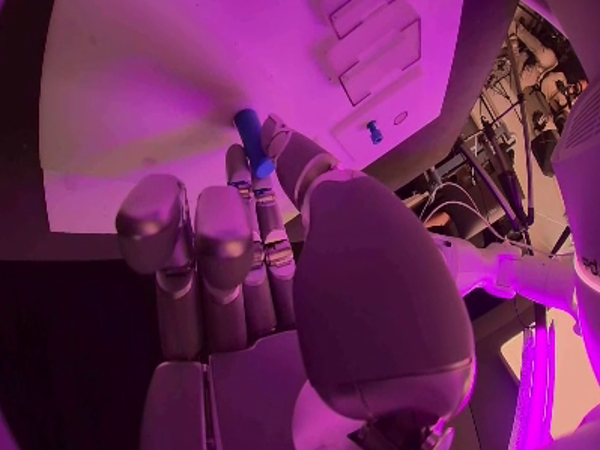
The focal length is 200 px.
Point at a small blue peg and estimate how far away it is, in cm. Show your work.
Pixel: (253, 143)
Edge pixels: (243, 111), (266, 178)
Size in the image = √((266 - 243)² + (178 - 111)²) = 71 px
True size ≈ 4.3 cm
Depth = focal length × true size / size in the image = 200 × 4.3 / 71 = 12.1 cm
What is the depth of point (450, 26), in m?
0.134
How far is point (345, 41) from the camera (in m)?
0.111
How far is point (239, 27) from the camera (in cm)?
8.9
